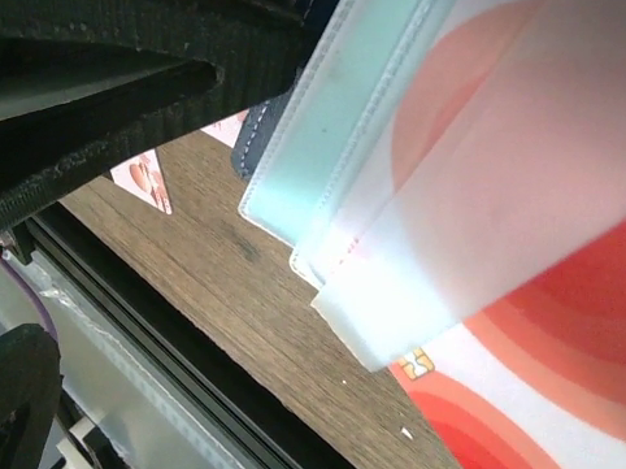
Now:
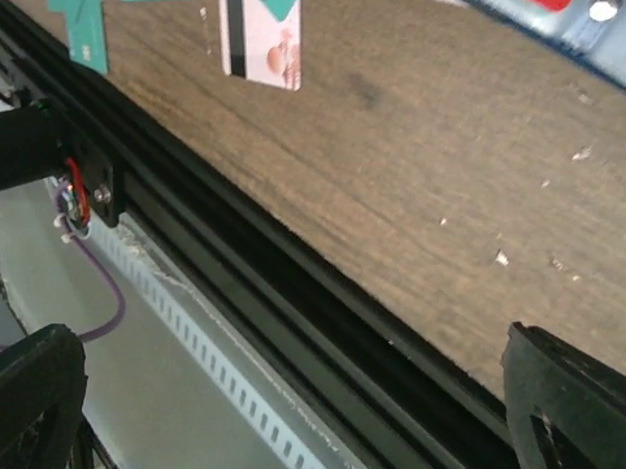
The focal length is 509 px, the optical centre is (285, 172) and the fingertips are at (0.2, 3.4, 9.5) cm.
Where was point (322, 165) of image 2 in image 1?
[213, 288]
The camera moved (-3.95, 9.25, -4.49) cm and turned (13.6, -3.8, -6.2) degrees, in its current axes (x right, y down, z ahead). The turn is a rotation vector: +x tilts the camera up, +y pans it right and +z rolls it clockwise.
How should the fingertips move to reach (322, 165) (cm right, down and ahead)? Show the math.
In image 1: (213, 288)
Lens distortion: small
Corrected for the turn = (213, 288) rotated by (-13.6, 3.8, 6.2) degrees = (223, 416)
Parallax in y = 416 - 165 = 251 px
Pixels from centre = 416 - 172 = 244 px
Depth = (focal length * move down - pixels from centre * move ahead) / parallax = (509 * 9.25 - 244 * (-4.49)) / 251 = (4708.25 - (-1095.56)) / 251 = 5803.81 / 251 = 23.1 cm
Right of the camera = (x - centre x) * depth / focal length = (322 - 285) * 23.1 / 509 = 1.7 cm
Down from the camera = (y - centre y) * depth / focal length = (165 - 172) * 23.1 / 509 = -0.3 cm
Offset = (right, down, depth) - fingertips = (1.7, -0.3, 23.1) - (0.2, 3.4, 9.5) = (1.5, -3.7, 13.6) cm
Is that point where the fingertips would close? no
